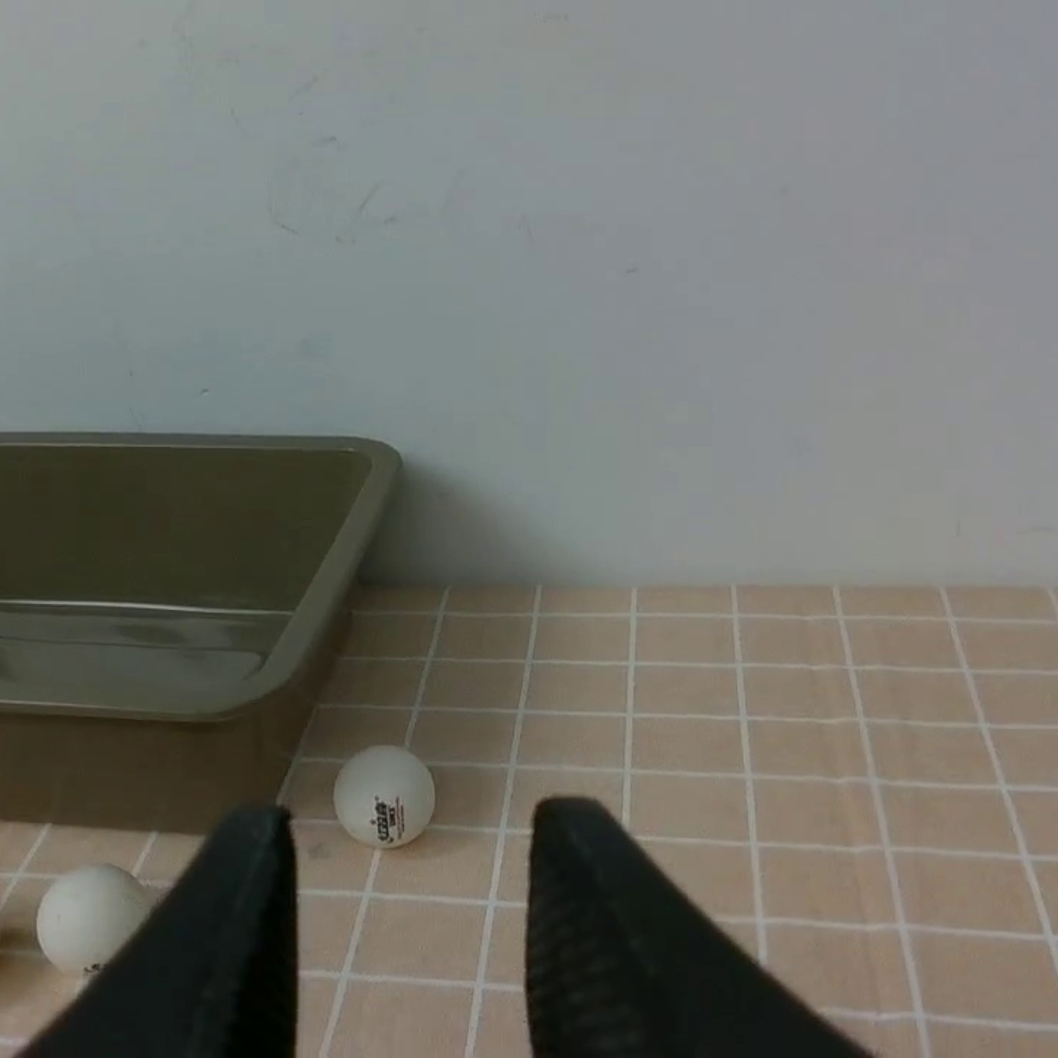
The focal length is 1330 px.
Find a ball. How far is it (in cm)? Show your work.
Location: (384, 781)
Edges: (384, 745), (384, 847)
Apparent span = 847 - 745 = 102 px
True span ≈ 3.9 cm
Distance = focal length × true span / apparent span = 1330 × 3.9 / 102 = 50.9 cm
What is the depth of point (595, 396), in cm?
63.5
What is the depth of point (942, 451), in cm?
61.8
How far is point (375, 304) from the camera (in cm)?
63.2
